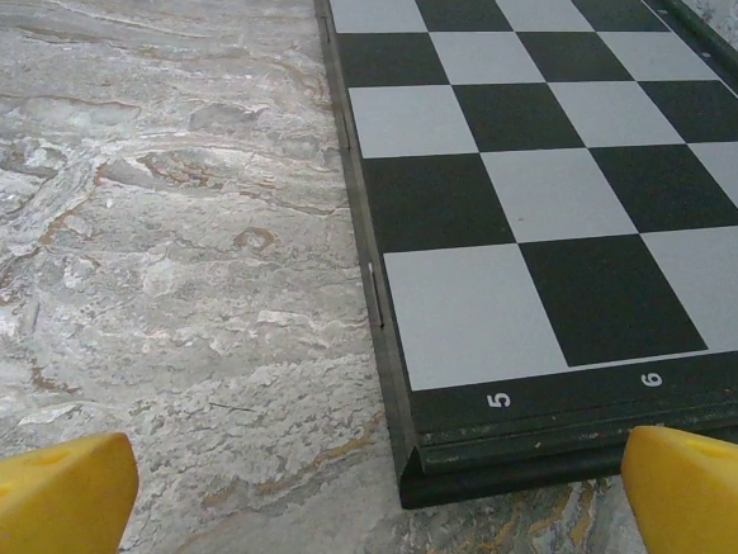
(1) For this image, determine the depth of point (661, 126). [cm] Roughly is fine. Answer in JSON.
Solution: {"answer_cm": 18}
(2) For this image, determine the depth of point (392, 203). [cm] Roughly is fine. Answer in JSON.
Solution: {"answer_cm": 15}
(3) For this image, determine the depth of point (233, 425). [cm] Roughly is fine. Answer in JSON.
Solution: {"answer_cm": 15}
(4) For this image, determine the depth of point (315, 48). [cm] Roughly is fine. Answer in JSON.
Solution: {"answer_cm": 27}
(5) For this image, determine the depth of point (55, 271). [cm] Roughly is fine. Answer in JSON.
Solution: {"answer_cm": 18}
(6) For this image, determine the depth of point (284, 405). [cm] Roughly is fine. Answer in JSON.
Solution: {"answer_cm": 15}
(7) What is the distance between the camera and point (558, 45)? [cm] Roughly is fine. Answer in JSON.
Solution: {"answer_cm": 21}
